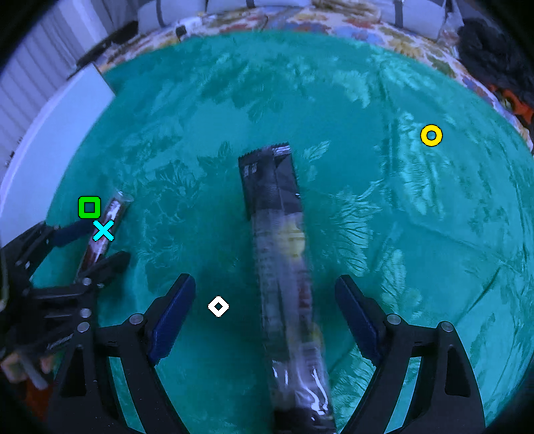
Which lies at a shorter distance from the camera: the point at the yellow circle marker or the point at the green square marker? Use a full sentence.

Comparing the point at the yellow circle marker with the point at the green square marker, the nearer to the camera is the point at the yellow circle marker.

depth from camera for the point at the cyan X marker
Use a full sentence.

Looking through the camera, the point at the cyan X marker is about 14.6 centimetres away.

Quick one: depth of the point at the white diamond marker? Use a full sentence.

The range from the camera to the point at the white diamond marker is 12.8 centimetres.

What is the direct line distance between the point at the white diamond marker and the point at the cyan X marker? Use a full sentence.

The estimated distance from the point at the cyan X marker to the point at the white diamond marker is 12.7 centimetres.

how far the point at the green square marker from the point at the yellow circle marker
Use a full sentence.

The straight-line distance between the point at the green square marker and the point at the yellow circle marker is 39.4 centimetres.

